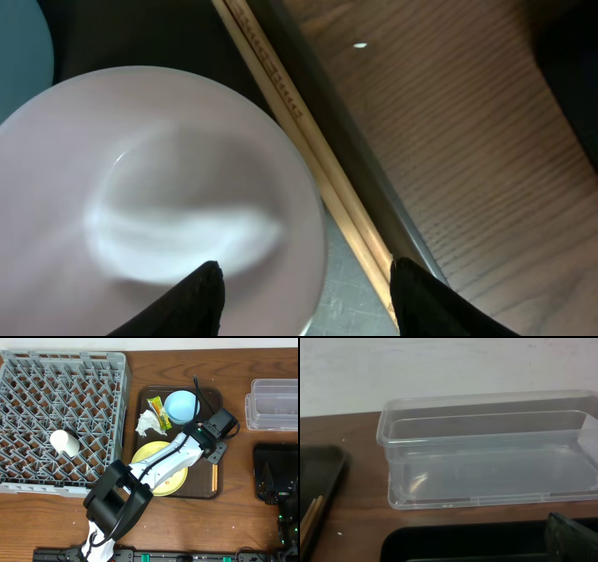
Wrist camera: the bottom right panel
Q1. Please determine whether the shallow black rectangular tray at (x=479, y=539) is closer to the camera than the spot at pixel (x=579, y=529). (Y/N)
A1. N.

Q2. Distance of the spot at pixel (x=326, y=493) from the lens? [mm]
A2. 337 mm.

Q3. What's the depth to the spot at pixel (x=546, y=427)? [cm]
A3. 42.6 cm.

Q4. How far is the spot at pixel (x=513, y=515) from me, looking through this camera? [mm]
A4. 324 mm.

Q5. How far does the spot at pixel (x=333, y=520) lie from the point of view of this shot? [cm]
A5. 30.8 cm.

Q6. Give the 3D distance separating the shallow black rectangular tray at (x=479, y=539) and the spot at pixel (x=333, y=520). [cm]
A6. 18.5 cm.

